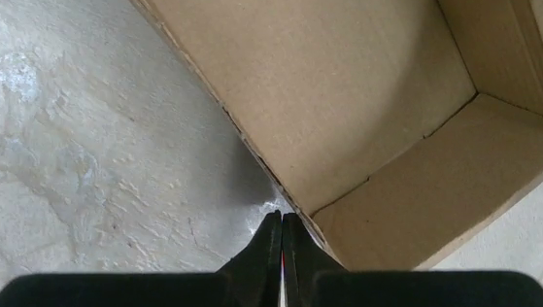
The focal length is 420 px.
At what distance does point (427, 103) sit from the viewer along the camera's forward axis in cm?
16.4

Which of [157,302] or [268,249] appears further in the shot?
[268,249]

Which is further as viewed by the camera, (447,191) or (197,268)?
(197,268)

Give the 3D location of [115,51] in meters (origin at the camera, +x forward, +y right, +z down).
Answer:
(0.134, -0.050, -0.033)

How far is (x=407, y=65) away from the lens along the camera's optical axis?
0.157m

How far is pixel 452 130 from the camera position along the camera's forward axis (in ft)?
0.530

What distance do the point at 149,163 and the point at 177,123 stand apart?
17mm

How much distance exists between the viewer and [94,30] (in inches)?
5.15

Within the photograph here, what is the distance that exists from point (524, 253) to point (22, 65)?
233mm

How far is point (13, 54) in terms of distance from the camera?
0.419 feet

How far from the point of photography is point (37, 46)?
0.129 metres

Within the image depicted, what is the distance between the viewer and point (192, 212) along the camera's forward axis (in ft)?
0.522

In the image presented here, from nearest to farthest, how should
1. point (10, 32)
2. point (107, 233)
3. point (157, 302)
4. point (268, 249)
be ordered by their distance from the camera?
point (157, 302), point (268, 249), point (10, 32), point (107, 233)

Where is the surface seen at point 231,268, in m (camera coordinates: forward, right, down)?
(0.091, -0.008, 0.024)

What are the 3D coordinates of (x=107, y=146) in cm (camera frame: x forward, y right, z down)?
(14.3, -5.5, -0.3)

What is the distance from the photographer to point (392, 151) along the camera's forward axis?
0.167 metres

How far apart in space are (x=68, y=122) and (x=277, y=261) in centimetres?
8.6

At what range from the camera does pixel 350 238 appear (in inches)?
5.91

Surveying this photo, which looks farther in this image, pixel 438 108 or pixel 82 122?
pixel 438 108

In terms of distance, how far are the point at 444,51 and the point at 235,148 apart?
8.8 centimetres

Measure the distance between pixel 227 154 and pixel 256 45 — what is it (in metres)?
0.041

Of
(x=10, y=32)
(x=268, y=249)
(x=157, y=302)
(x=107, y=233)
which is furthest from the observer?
(x=107, y=233)

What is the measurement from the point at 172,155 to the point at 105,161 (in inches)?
0.87
